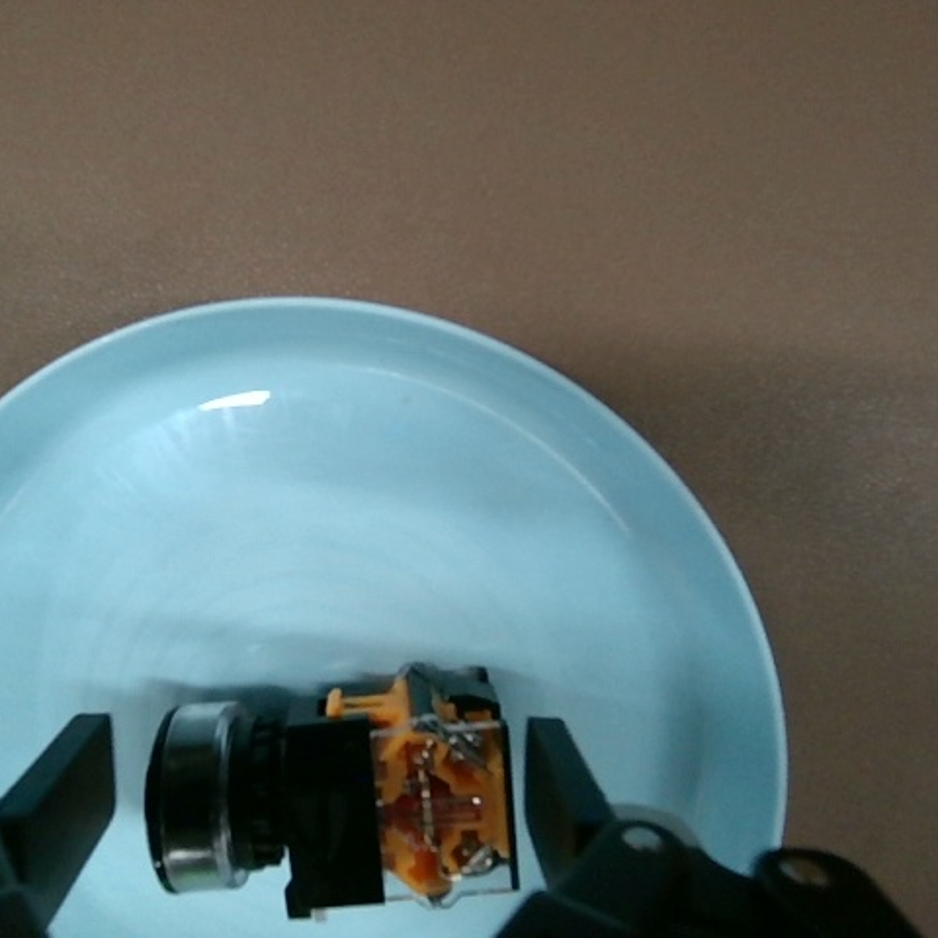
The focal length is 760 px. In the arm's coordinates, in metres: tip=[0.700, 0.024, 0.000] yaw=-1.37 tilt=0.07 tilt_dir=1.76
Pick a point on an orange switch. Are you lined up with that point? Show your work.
Orange switch: at (360, 806)
Going straight down, the gripper lands at: (318, 763)
Gap right in the picture: about 0.011 m
Gap up in the picture: about 0.005 m (as if seen from straight overhead; perspective puts the point's pixel below the landing spot)
Picture right, in the arm's axes = (cos(yaw), sin(yaw)) = (cos(-1.37), sin(-1.37)) = (0.199, -0.980)
Picture up, in the arm's axes = (-sin(yaw), cos(yaw)) = (0.980, 0.199)
Move = gap right * picture right + gap up * picture up = 0.011 * (0.199, -0.980) + 0.005 * (0.980, 0.199) = (0.007, -0.010) m
Goal = tip + move = (0.700, 0.024) + (0.007, -0.010) = (0.707, 0.014) m
Length of the move = sqrt(0.007^2 + (-0.010)^2) = 0.012 m
Lined up (within 0.02 m)? 0.012 < 0.02, so yes
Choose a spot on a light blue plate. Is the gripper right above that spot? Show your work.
Light blue plate: at (323, 509)
Going straight down, the gripper lands at: (318, 763)
Gap right in the picture: about 0.003 m
Gap up in the picture: about 0.056 m
Picture right, in the arm's axes = (cos(yaw), sin(yaw)) = (cos(-1.37), sin(-1.37)) = (0.199, -0.980)
Picture up, in the arm's axes = (-sin(yaw), cos(yaw)) = (0.980, 0.199)
Move = gap right * picture right + gap up * picture up = 0.003 * (0.199, -0.980) + 0.056 * (0.980, 0.199) = (0.055, 0.008) m
Goal = tip + move = (0.700, 0.024) + (0.055, 0.008) = (0.755, 0.032) m
Length of the move = sqrt(0.055^2 + 0.008^2) = 0.056 m
Lined up (within 0.02 m)? 0.056 >= 0.02, so no
